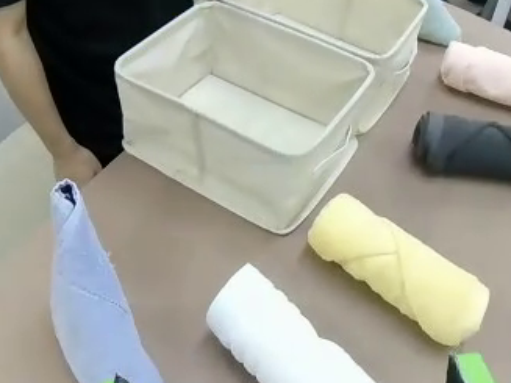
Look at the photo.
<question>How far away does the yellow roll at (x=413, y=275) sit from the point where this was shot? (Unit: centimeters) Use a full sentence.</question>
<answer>Seen from the camera, the yellow roll at (x=413, y=275) lies at a depth of 60.2 cm.</answer>
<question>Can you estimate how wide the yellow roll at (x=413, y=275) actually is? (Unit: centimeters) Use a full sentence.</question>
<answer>A gripper closing on the yellow roll at (x=413, y=275) needs an opening of about 7.5 cm.</answer>
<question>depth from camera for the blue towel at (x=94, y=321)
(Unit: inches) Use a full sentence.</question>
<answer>The blue towel at (x=94, y=321) has a depth from the camera of 19.8 in.</answer>
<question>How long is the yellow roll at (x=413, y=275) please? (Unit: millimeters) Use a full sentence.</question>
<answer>Judging from the image, the yellow roll at (x=413, y=275) is about 223 mm long.</answer>
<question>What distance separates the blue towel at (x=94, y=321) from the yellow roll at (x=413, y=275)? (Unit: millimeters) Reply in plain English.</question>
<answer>Straight-line distance, the blue towel at (x=94, y=321) to the yellow roll at (x=413, y=275): 342 mm.</answer>
